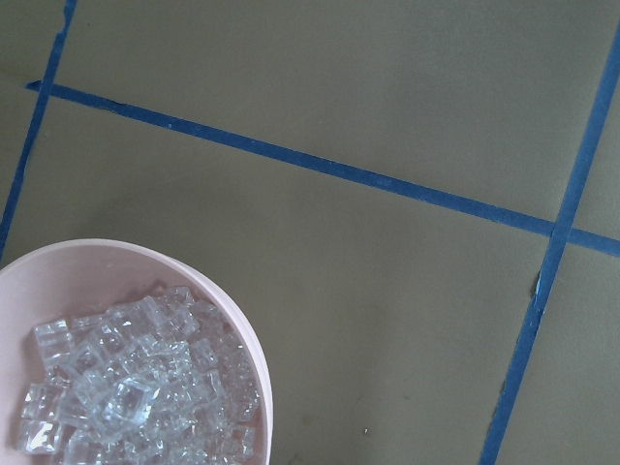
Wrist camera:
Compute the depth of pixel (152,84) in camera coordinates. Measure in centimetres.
About 34.7 cm
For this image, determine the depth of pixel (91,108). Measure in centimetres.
About 35.5 cm
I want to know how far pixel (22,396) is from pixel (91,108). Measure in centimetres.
About 21.7 cm
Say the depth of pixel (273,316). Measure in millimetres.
About 327 mm
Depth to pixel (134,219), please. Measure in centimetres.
About 34.7 cm
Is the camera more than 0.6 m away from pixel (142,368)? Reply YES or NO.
NO
